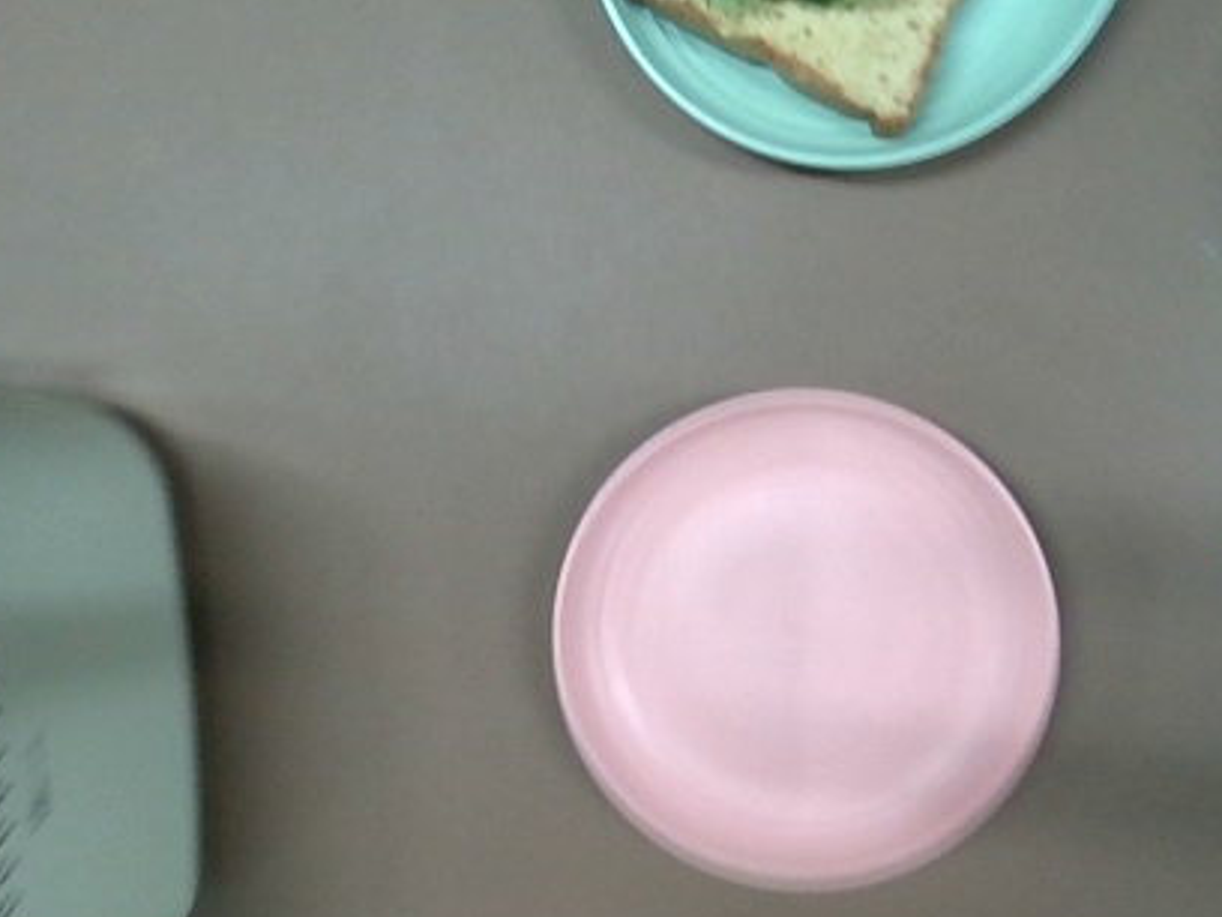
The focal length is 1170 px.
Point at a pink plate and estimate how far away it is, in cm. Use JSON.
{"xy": [807, 636], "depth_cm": 48.1}
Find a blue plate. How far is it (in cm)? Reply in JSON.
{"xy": [1040, 4], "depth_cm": 41.3}
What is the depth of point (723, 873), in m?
0.50
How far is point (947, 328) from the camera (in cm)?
45.2
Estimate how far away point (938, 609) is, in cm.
47.2
